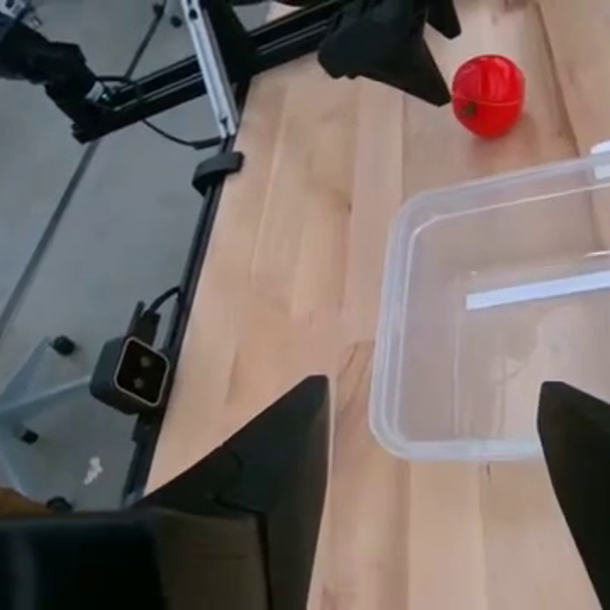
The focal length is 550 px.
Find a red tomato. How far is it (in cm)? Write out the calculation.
Location: (488, 82)
Edges: (488, 55), (488, 136)
Size in pixels = 136 - 55 = 81 px
Actual size ≈ 5.9 cm
Distance from the camera = focal length * actual size / size in pixels = 550 * 5.9 / 81 = 40.1 cm
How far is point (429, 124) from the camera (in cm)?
48.8
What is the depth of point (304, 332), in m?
0.414
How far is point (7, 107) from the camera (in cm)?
345.0
